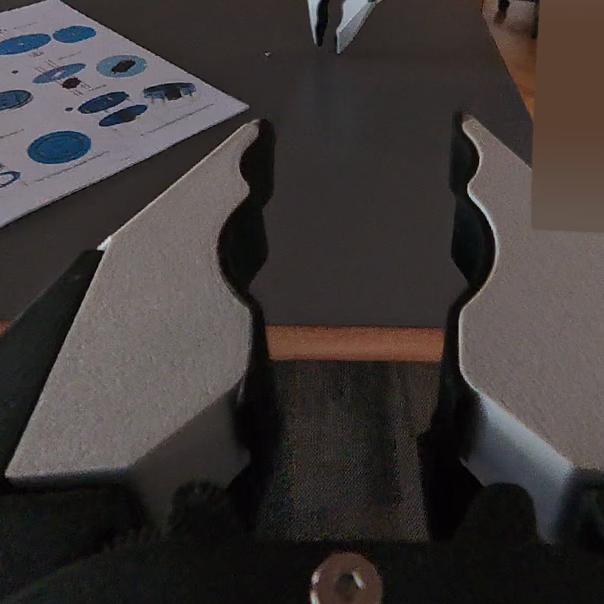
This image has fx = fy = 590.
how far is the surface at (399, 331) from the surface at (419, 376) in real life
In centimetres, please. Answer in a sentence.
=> distance from the surface at (419, 376) to the surface at (399, 331) is roughly 140.5 cm
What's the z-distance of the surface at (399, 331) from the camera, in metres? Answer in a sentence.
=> The surface at (399, 331) has a depth from the camera of 0.315 m.
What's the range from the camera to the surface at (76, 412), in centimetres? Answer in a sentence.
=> Looking through the camera, the surface at (76, 412) is about 7.6 cm away.
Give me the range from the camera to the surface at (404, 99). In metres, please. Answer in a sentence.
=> The range from the camera to the surface at (404, 99) is 0.460 m.
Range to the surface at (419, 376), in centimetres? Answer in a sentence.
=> The surface at (419, 376) sits 168.1 cm from the camera.
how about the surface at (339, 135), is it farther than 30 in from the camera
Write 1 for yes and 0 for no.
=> 0
